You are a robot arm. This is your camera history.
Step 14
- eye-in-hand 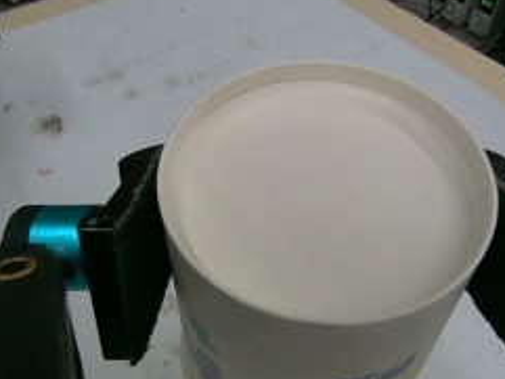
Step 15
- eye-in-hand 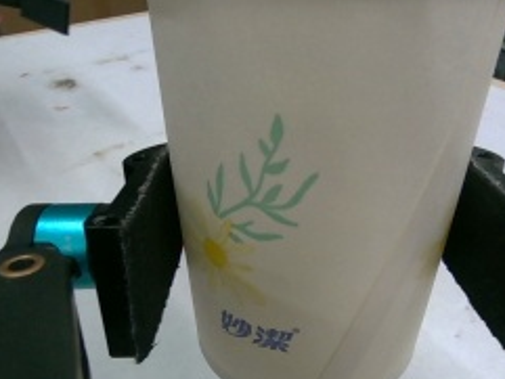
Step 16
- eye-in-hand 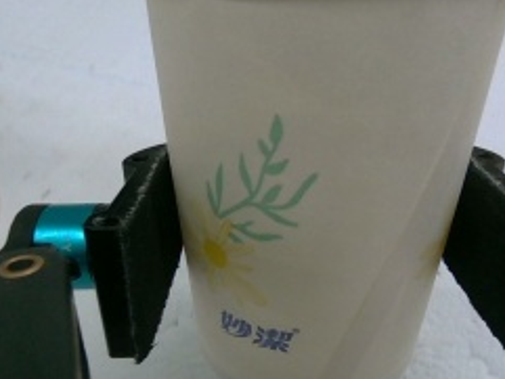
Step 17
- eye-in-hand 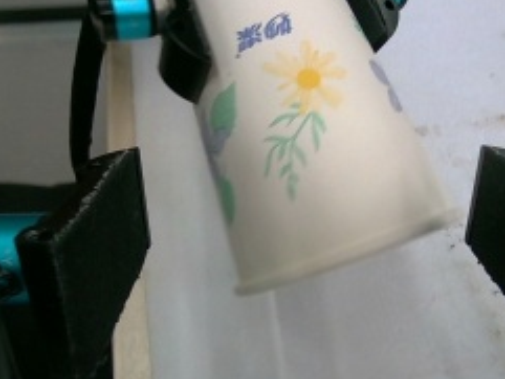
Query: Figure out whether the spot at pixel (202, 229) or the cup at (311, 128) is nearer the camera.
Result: the cup at (311, 128)
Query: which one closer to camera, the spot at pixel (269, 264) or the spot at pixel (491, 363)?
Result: the spot at pixel (269, 264)
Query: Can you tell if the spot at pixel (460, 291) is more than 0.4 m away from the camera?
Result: no
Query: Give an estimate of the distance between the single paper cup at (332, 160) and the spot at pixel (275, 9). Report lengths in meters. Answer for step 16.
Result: 0.022 m
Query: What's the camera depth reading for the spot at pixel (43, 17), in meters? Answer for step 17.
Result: 1.388 m
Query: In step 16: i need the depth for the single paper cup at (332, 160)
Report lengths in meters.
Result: 0.067 m
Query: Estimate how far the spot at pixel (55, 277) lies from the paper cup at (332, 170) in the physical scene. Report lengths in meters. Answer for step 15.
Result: 0.044 m
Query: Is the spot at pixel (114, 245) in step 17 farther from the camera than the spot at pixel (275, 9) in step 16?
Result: yes
